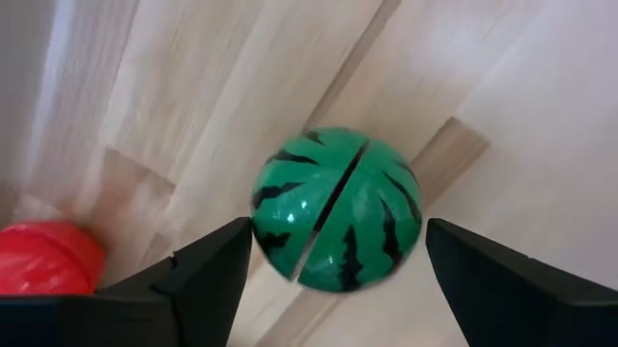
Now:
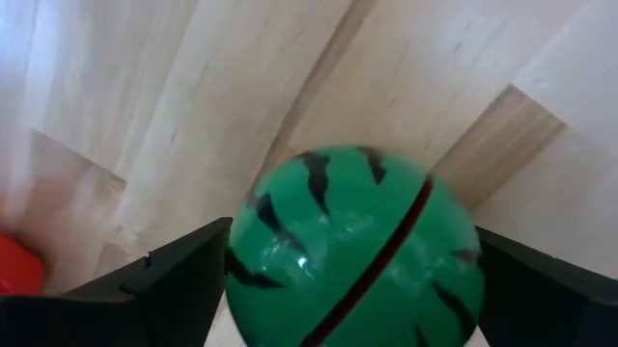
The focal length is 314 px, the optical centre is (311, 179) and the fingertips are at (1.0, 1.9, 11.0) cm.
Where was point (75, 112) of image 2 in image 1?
[141, 133]
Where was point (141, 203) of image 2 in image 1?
[186, 201]
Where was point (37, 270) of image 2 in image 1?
[99, 256]
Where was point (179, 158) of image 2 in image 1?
[218, 166]
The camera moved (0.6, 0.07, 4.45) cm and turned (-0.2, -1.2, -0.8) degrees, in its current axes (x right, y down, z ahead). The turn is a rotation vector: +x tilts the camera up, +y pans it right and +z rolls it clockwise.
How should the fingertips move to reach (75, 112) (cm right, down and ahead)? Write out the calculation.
Match in image 1: (141, 133)
Lens distortion: small
Corrected for the turn = (141, 133) rotated by (0.2, 1.2, 0.8) degrees = (150, 130)
Disparity in x = 150 - 75 = 75 px
Pixels from centre = 150 - 311 = -161 px
Depth = (focal length * move right - pixels from centre * move ahead) / disparity = (314 * 0.6 - (-161) * 4.45) / 75 = (188.4 - (-716.45)) / 75 = 904.85 / 75 = 12.1 cm
Right of the camera = (x - centre x) * depth / focal length = (75 - 311) * 12.1 / 314 = -9.1 cm
Down from the camera = (y - centre y) * depth / focal length = (112 - 179) * 12.1 / 314 = -2.6 cm
From the fingertips = (right, down, depth) - fingertips = (-9.1, -2.6, 12.1) - (1.0, 1.9, 11.0) = (-10.1, -4.5, 1.1) cm
Would closing now pinch that exact spot? no
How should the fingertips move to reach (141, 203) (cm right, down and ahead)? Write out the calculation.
Match in image 1: (186, 201)
Lens distortion: small
Corrected for the turn = (186, 201) rotated by (0.2, 1.2, 0.8) degrees = (193, 198)
Disparity in x = 193 - 141 = 52 px
Pixels from centre = 193 - 311 = -118 px
Depth = (focal length * move right - pixels from centre * move ahead) / disparity = (314 * 0.6 - (-118) * 4.45) / 52 = (188.4 - (-525.1)) / 52 = 713.5 / 52 = 13.7 cm
Right of the camera = (x - centre x) * depth / focal length = (141 - 311) * 13.7 / 314 = -7.4 cm
Down from the camera = (y - centre y) * depth / focal length = (203 - 179) * 13.7 / 314 = 1.0 cm
From the fingertips = (right, down, depth) - fingertips = (-7.4, 1.0, 13.7) - (1.0, 1.9, 11.0) = (-8.4, -0.9, 2.7) cm
Would closing now pinch that exact spot? no
